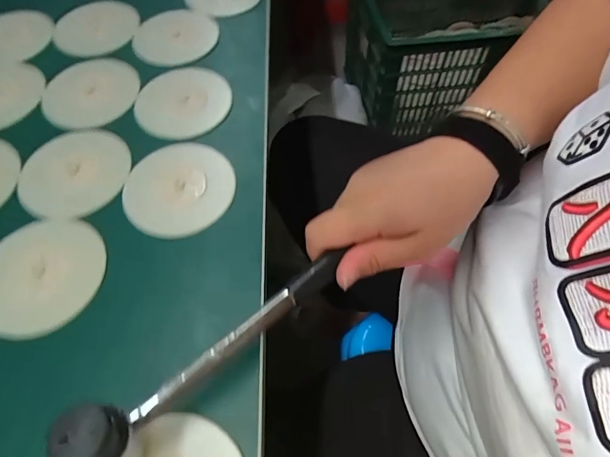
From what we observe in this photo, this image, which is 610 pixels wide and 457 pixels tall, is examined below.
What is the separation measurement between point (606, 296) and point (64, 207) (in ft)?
1.155

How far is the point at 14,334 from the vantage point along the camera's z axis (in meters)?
0.257

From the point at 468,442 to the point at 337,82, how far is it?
1.111 m

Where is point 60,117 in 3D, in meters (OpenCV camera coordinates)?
(-0.219, -0.099, 0.353)

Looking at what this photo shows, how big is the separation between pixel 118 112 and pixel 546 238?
35.6cm

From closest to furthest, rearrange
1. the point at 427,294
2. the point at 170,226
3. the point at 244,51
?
1. the point at 170,226
2. the point at 427,294
3. the point at 244,51

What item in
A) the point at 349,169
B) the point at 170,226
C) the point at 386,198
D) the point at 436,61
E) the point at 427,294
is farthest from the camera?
the point at 436,61

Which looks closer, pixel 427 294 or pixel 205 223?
pixel 205 223

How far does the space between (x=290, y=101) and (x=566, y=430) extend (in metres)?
0.980

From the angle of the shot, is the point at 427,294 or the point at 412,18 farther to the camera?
the point at 412,18

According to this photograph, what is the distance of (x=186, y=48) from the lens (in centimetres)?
40.5

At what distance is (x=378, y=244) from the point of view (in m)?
0.252

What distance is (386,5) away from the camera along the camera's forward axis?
1.196m

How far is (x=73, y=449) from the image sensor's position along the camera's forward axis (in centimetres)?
16.3

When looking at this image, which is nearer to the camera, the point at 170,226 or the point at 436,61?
the point at 170,226

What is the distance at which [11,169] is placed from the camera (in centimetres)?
32.1

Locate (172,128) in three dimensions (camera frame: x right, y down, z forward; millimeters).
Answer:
(-116, -87, 345)

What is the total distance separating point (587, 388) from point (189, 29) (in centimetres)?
44.6

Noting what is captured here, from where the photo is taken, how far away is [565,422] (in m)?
0.183

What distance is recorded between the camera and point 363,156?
0.591 meters

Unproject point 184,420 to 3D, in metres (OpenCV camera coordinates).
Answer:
(-0.071, 0.112, 0.231)

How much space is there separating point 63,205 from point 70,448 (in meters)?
0.200

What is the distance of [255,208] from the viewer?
0.313 m
